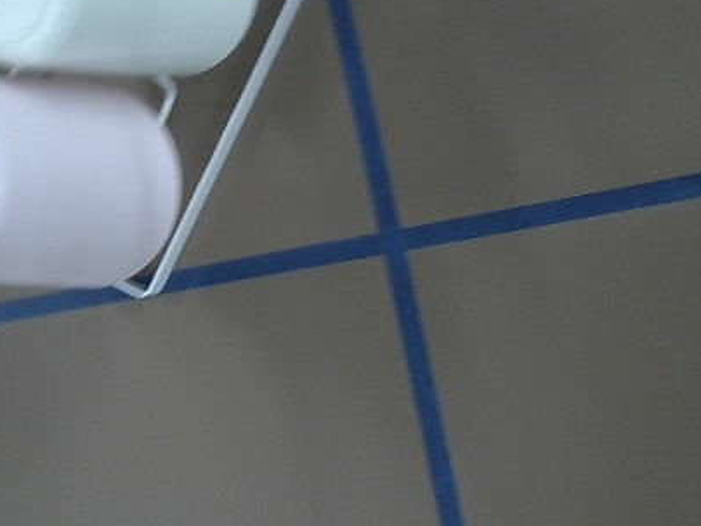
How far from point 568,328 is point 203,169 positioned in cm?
17.3

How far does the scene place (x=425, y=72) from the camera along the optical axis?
0.35m

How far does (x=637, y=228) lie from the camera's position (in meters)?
0.34

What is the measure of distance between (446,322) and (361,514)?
9.1 cm

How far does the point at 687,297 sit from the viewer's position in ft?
1.12

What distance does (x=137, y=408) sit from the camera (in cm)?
36.7

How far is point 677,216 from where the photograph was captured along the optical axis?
34.1 centimetres

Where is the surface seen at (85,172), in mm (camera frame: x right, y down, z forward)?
(-77, -26, 230)

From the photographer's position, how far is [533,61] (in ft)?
1.14

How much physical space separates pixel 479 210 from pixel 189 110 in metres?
0.14

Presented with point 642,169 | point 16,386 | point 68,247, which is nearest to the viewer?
point 68,247

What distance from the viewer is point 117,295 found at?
14.47 inches

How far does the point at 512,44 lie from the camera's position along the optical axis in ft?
1.14

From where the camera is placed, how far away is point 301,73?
0.36 metres

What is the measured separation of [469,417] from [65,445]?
18.4cm

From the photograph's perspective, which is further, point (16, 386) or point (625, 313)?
point (16, 386)

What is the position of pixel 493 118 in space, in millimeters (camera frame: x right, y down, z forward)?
(61, -62, 348)

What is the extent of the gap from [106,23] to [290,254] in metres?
0.16

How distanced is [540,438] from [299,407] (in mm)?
103

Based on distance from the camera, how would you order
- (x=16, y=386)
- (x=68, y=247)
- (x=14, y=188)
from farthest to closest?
(x=16, y=386) > (x=68, y=247) > (x=14, y=188)

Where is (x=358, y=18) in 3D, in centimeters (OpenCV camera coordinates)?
(0.4, -10.9, 35.4)

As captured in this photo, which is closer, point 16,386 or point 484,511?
point 484,511

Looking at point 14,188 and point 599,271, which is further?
point 599,271
